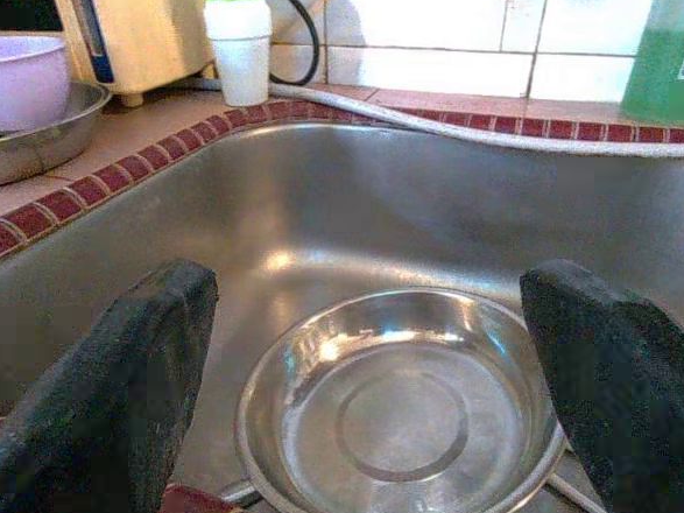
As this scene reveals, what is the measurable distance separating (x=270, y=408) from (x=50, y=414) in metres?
0.22

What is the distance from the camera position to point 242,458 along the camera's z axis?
22.4cm

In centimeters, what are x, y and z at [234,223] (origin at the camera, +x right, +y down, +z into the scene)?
(-9.1, -2.9, 39.4)

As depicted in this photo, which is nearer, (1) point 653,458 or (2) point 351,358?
(1) point 653,458

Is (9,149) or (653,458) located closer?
(653,458)

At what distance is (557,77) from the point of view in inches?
15.77

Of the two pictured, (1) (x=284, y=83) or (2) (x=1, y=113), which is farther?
(1) (x=284, y=83)

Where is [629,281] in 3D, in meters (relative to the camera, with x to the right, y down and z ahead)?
(0.219, 0.019, 0.357)

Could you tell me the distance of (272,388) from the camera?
0.901 feet

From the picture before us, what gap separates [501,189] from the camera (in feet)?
1.19

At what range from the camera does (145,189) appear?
30.6 cm

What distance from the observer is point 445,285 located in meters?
0.40

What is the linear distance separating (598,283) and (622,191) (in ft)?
0.96

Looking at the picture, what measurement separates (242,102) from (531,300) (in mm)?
353

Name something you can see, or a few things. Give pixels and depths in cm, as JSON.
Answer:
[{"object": "steel dish", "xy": [397, 414], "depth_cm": 25.6}]

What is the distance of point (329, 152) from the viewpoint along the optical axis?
0.40 metres

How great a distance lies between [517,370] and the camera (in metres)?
0.25

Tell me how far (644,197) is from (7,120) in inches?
16.28
